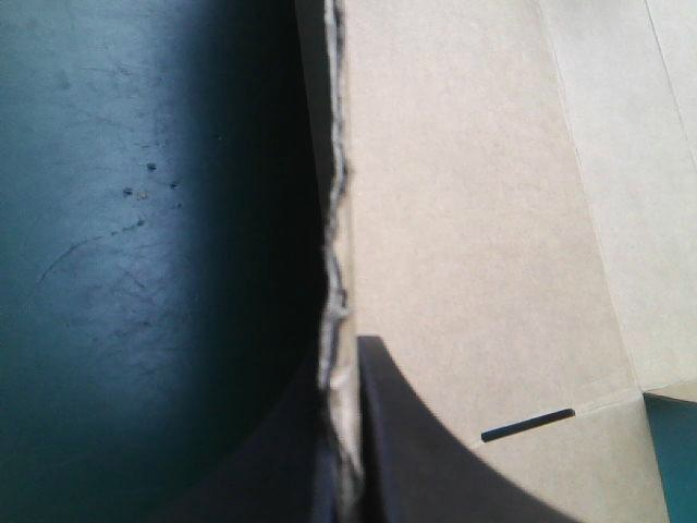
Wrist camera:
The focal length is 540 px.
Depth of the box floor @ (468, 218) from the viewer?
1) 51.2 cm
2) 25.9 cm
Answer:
2) 25.9 cm
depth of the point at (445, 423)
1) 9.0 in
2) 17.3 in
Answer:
1) 9.0 in
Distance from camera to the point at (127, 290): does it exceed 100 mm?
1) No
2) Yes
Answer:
2) Yes
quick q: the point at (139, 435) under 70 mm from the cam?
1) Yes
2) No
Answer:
2) No
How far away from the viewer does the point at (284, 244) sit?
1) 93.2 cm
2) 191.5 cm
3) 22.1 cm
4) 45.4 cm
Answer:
3) 22.1 cm
